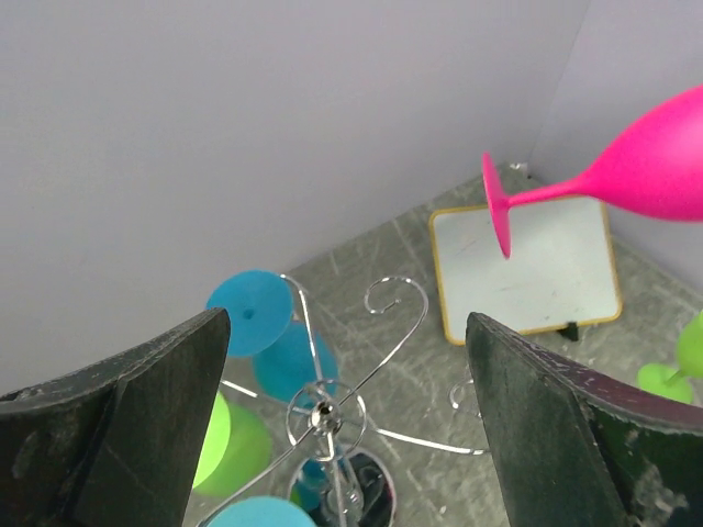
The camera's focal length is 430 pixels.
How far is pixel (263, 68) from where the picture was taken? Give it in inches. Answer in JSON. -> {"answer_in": 19.6}
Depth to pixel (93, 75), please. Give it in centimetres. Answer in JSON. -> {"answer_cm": 40.6}
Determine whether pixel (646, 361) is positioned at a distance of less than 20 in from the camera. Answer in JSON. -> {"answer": false}
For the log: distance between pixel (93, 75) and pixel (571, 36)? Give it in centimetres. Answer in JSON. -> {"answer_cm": 76.9}
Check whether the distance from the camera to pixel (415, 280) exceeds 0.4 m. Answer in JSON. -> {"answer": true}
